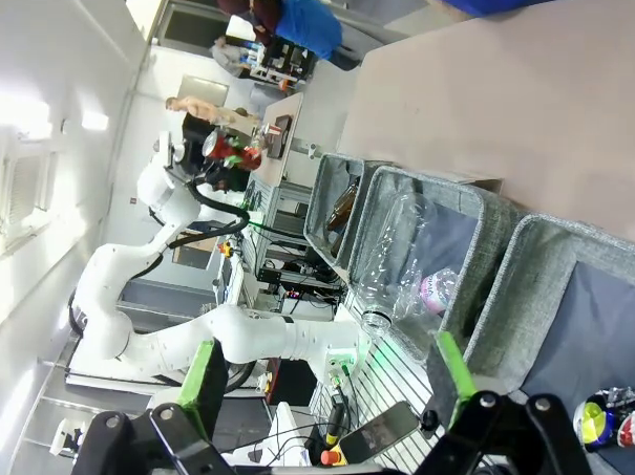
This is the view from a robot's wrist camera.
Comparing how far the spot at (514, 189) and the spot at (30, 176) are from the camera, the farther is the spot at (30, 176).
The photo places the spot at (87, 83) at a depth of 314.0 centimetres.
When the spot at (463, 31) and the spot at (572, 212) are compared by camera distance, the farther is the spot at (463, 31).
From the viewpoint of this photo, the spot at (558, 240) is 35.2 centimetres away.
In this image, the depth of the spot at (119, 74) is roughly 403.3 centimetres.
